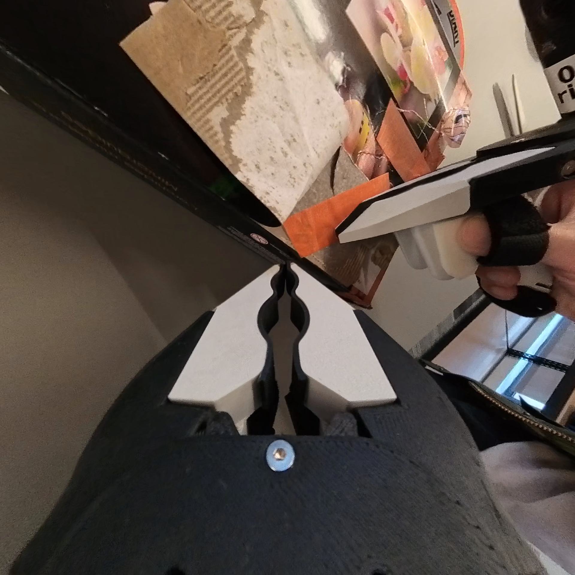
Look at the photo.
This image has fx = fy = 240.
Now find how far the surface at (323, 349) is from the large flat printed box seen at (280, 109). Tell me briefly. Just about 10.6 centimeters.
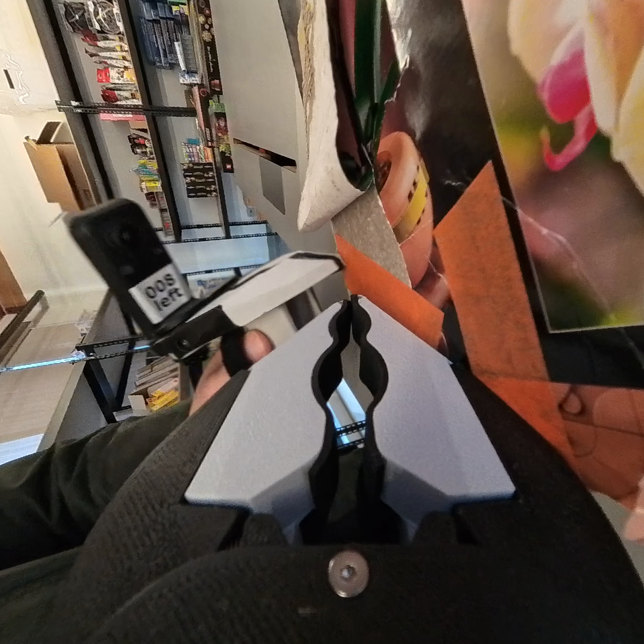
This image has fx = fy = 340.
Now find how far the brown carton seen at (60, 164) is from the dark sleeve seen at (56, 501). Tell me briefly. Just about 399.2 centimeters.
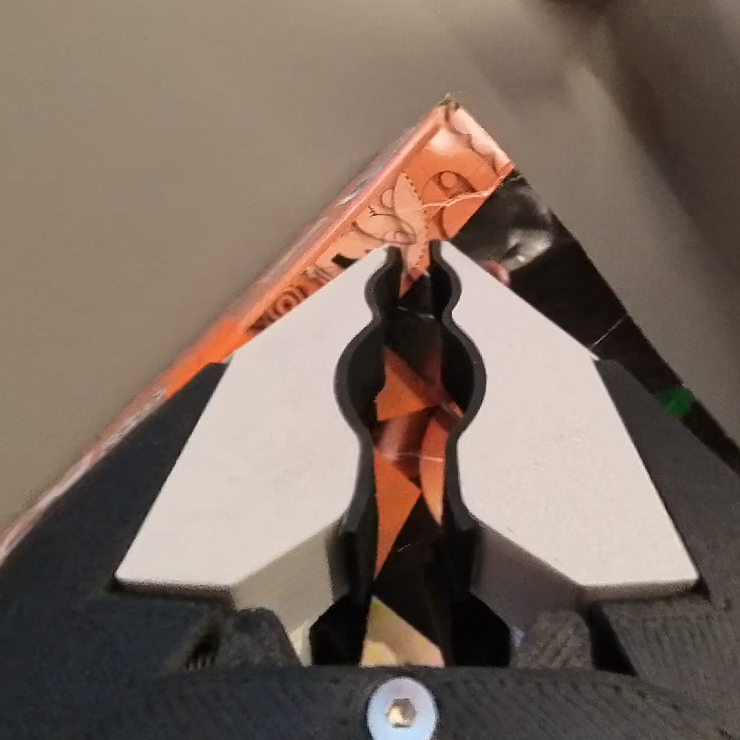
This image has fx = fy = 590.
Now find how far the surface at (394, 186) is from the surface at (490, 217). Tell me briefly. Just about 3.0 centimeters.
